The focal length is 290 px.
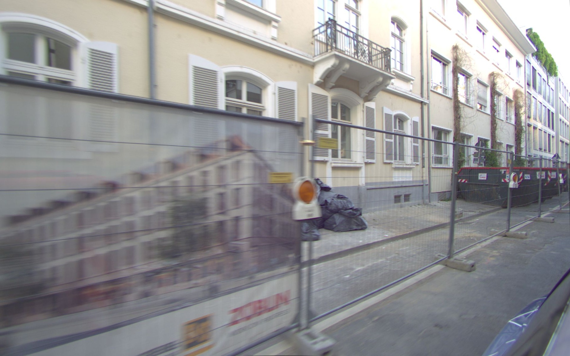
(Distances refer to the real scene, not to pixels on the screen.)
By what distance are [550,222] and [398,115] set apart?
6.48m

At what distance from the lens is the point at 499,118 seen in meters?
22.8

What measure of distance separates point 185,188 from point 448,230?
27.2 ft

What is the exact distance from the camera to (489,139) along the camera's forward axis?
852 inches

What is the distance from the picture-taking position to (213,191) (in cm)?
206

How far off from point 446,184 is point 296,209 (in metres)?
12.3

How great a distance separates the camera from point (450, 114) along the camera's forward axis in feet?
54.7

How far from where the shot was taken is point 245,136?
225 cm

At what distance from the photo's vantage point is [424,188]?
1413cm

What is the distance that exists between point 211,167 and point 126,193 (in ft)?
1.85

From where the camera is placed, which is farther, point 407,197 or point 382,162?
point 407,197

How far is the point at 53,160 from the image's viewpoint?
152 centimetres

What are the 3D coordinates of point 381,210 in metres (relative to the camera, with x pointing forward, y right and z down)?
(11.19, 3.80, 1.30)

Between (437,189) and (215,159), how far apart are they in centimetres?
1594

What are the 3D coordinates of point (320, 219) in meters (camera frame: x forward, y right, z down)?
(8.09, 1.07, 1.19)

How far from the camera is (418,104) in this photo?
546 inches

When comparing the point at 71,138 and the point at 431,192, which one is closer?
the point at 71,138

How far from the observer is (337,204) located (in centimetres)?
790

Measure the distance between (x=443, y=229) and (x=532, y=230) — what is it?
2.00m

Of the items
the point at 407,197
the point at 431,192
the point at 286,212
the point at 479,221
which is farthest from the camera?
the point at 431,192

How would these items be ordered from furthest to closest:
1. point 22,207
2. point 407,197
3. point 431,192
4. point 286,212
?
1. point 431,192
2. point 407,197
3. point 286,212
4. point 22,207

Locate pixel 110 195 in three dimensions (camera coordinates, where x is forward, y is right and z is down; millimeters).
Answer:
(1688, -978, 114)

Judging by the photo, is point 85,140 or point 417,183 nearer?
point 85,140
